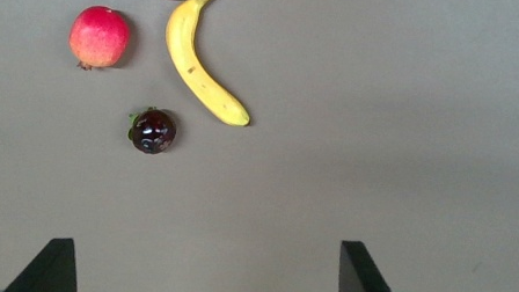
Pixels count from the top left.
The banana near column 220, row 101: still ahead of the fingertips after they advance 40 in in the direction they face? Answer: no
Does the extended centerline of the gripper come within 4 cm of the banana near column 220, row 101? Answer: yes
